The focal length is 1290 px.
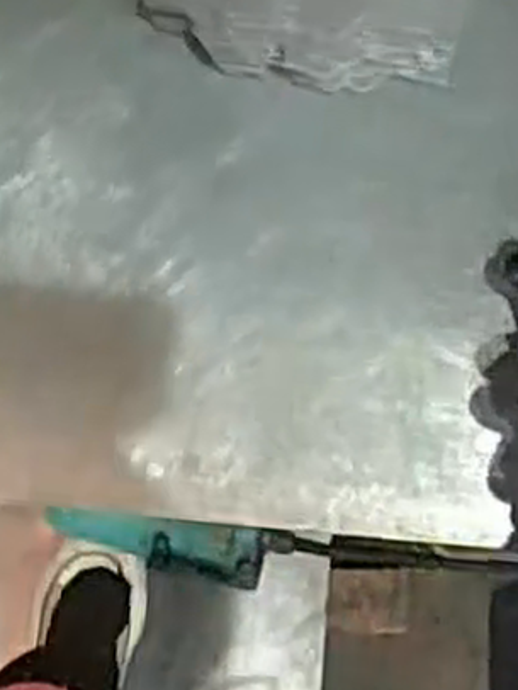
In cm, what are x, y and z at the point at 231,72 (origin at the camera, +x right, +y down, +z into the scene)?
(-1.1, -10.7, 49.7)

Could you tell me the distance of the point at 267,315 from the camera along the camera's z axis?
500 mm

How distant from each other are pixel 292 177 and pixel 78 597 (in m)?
0.706

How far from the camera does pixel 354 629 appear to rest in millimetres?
1335

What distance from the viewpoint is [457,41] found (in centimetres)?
50.3

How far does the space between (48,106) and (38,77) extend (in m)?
0.013

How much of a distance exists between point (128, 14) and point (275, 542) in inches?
32.31

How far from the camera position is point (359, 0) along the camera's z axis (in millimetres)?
497

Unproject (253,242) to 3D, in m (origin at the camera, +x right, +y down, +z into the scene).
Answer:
(-0.002, -0.040, 0.502)

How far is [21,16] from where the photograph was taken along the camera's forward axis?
1.677 feet

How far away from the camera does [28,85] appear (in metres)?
0.509

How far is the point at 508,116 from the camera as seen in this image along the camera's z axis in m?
0.506

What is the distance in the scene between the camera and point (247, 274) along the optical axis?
50.1cm

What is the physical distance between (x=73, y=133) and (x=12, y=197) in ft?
0.117

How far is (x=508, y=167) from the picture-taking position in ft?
1.661

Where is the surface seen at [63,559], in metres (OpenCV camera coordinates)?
(-0.174, 0.189, 1.180)

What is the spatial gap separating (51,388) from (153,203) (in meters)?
0.082

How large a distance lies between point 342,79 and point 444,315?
3.97 inches
